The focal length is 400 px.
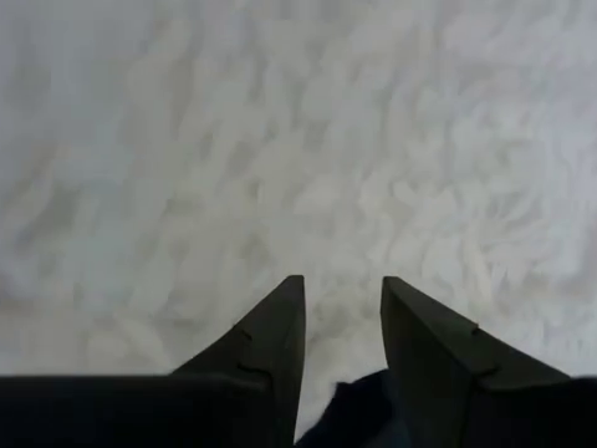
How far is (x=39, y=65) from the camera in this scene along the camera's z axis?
5.00 inches

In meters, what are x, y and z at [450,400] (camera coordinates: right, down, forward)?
(0.025, 0.029, 0.065)

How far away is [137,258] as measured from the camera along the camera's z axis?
146mm

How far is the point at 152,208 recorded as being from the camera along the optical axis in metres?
0.14

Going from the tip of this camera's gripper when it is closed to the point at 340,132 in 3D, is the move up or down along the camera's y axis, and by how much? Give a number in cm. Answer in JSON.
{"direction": "up", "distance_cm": 5.9}

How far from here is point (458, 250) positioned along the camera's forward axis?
0.21m

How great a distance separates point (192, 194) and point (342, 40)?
87 mm

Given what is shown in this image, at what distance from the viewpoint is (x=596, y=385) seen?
3.6 centimetres

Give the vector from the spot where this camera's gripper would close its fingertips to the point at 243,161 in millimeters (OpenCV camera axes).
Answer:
(-36, -44, 47)

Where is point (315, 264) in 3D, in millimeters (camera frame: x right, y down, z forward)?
(7, 17, 174)

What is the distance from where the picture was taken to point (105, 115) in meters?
0.14

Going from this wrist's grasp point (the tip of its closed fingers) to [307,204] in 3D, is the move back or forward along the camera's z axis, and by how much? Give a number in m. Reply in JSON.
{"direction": "forward", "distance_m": 0.060}

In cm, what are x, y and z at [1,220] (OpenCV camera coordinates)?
(-9.3, -0.1, 12.9)

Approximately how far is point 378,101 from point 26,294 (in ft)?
0.50

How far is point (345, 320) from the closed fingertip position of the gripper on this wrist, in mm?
80

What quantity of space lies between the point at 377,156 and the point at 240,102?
65mm

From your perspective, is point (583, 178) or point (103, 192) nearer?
point (103, 192)

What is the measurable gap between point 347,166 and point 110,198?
9.4 centimetres

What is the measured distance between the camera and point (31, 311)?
0.444 feet

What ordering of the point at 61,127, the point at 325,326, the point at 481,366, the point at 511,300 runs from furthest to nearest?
the point at 511,300, the point at 325,326, the point at 61,127, the point at 481,366

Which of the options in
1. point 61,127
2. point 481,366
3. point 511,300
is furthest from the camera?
point 511,300

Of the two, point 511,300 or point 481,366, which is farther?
point 511,300

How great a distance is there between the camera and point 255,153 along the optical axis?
0.16m

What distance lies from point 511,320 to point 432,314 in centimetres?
18.4

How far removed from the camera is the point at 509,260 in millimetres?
223

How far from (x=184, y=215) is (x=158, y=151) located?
0.03 m
